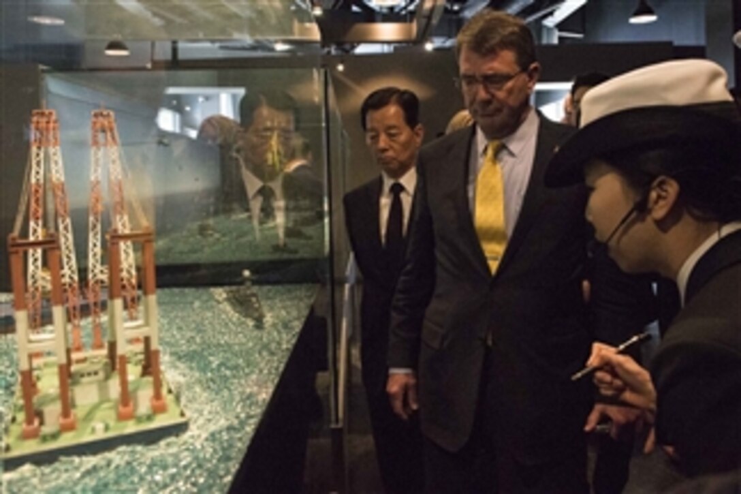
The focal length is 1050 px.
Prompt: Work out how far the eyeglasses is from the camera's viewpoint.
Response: 2.34 meters

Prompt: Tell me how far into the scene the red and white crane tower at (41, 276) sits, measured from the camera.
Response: 1.96 meters

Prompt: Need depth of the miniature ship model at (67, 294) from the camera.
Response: 2.09 meters

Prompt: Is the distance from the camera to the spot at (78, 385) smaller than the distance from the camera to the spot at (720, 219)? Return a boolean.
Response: false

